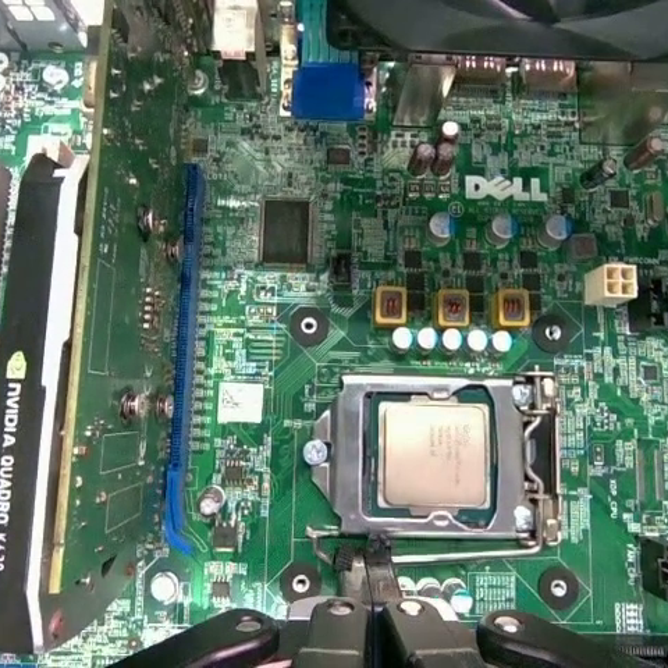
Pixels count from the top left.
Suppose the left side of the image were blacked out. Would the graphics card at (35, 418) be hidden? Answer in JSON.
Answer: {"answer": "yes"}
If the wrist camera were aimed at the cpu, which way should it pan to aim at the graphics card at (35, 418), left or right? Answer in JSON.
Answer: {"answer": "left"}
Suppose a sound pulse were emitted from the camera. Which would it hit sooner, the graphics card at (35, 418) or the cpu? Answer in JSON.
Answer: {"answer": "the graphics card"}
